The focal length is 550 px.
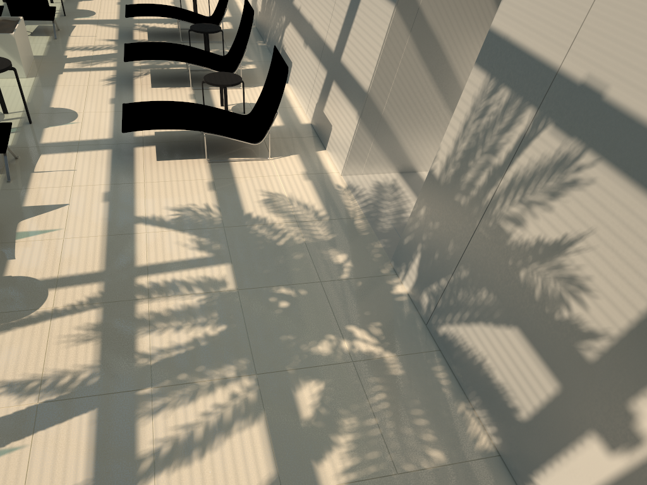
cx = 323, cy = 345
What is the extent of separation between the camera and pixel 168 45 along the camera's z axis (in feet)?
30.1

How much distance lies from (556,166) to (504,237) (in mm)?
626

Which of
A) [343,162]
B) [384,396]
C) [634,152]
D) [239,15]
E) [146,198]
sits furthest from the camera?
[239,15]

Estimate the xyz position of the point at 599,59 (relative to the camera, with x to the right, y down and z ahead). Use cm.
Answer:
(168, -175, 336)

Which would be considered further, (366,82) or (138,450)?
(366,82)

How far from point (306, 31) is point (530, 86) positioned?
5951 millimetres

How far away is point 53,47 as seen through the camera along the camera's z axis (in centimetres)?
1009

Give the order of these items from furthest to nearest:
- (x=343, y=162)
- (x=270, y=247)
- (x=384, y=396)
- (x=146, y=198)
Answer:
(x=343, y=162) → (x=146, y=198) → (x=270, y=247) → (x=384, y=396)

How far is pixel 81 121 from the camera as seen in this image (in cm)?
783

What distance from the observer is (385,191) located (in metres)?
6.92

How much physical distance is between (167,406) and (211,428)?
41 cm

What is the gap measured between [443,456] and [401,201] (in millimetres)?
3773

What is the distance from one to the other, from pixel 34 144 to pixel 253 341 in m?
4.76

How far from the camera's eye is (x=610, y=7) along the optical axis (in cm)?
330

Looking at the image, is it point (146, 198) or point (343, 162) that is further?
point (343, 162)

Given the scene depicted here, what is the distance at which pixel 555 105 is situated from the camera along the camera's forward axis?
3.68 m

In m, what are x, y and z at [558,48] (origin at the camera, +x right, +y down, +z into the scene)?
(1.57, -1.98, 3.68)

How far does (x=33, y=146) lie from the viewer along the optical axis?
7.17 meters

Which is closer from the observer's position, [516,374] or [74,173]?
[516,374]

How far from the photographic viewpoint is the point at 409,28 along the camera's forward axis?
6102 millimetres

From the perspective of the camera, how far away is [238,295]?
5.22 metres

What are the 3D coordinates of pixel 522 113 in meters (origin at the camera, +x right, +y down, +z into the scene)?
(1.44, -1.67, 3.99)

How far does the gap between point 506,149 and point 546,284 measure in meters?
1.15
